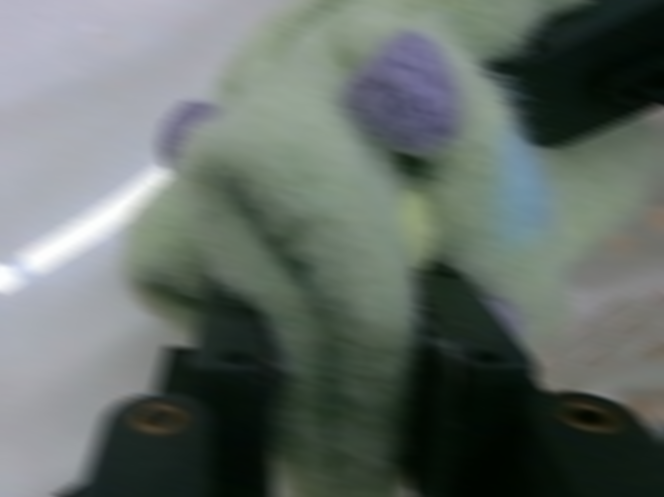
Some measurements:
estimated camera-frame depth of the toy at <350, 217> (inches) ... 3.2
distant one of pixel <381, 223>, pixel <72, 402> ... pixel <72, 402>
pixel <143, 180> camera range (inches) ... 6.7
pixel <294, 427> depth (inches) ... 3.5
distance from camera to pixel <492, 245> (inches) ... 3.8
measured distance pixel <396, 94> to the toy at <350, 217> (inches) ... 0.6
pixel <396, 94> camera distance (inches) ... 3.2
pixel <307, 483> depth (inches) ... 3.6
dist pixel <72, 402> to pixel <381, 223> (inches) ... 4.0
